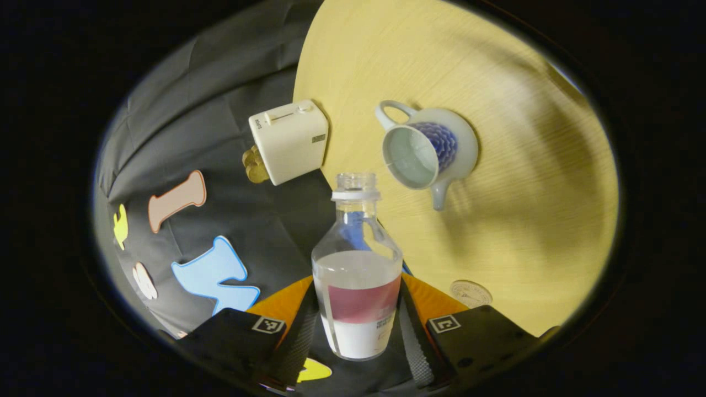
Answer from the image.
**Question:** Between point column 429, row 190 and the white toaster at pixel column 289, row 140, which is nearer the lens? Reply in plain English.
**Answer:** Point column 429, row 190 is the nearer one.

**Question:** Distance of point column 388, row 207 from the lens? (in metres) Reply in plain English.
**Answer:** Its depth is about 0.371 m.

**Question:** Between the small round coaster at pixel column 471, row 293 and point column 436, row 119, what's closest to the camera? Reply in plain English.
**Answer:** The closer one is point column 436, row 119.

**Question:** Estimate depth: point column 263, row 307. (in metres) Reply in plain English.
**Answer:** I'd estimate 0.080 m.

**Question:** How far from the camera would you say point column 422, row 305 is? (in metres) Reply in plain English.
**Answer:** I'd estimate 0.085 m.

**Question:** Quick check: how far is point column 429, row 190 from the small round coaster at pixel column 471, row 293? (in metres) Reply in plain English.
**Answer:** About 0.264 m.

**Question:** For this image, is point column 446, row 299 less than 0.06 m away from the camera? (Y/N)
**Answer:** N

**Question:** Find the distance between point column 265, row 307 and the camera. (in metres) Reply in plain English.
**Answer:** Its depth is about 0.081 m.

